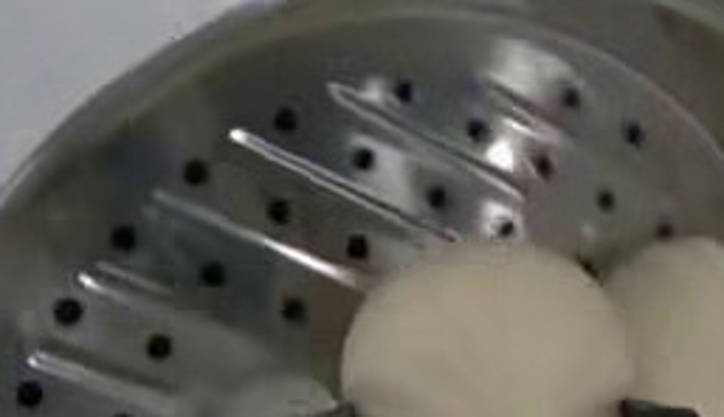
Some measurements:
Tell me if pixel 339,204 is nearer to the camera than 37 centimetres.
yes
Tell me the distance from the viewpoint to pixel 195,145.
about 24.7 centimetres
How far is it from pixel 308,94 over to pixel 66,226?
about 7.1 centimetres
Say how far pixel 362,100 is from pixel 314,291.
about 5.5 centimetres
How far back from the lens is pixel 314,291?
about 26.2 centimetres
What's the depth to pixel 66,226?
about 23.7 centimetres
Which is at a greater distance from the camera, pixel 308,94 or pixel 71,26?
pixel 71,26
